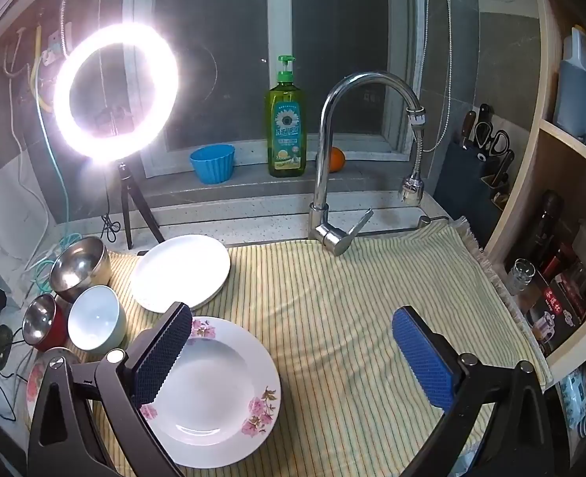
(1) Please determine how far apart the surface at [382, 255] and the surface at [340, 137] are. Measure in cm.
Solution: 40.5 centimeters
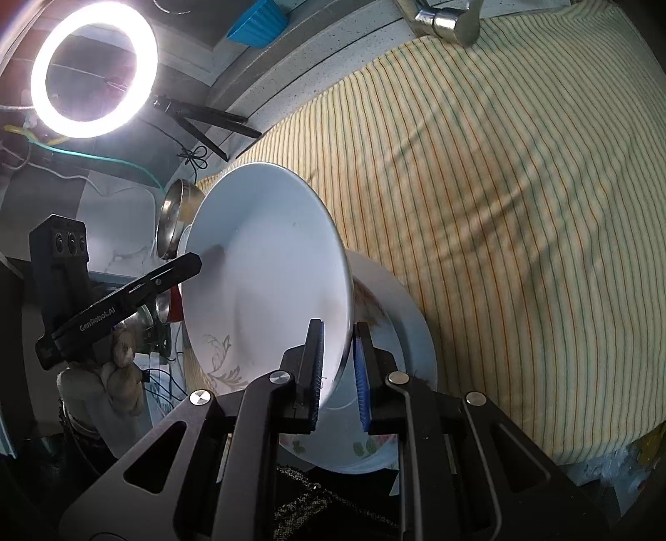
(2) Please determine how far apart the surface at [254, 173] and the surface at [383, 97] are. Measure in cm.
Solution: 16.5 centimeters
